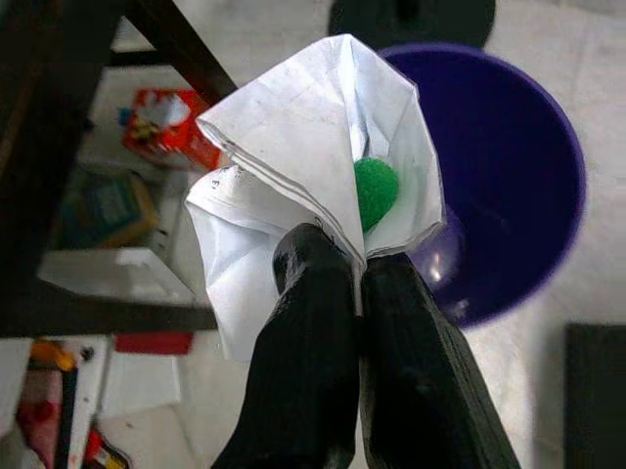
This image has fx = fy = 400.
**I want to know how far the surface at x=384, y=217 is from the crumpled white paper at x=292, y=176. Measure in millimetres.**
26 mm

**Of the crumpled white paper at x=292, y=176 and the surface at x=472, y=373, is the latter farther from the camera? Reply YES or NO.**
NO

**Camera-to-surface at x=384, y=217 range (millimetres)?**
98 mm

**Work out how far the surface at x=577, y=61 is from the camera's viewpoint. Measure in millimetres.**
648 mm

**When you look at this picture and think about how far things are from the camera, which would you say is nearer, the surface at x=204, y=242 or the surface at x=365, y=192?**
The surface at x=365, y=192

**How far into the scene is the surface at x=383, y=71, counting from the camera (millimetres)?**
108 mm

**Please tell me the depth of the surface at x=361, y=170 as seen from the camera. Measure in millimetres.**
104 mm

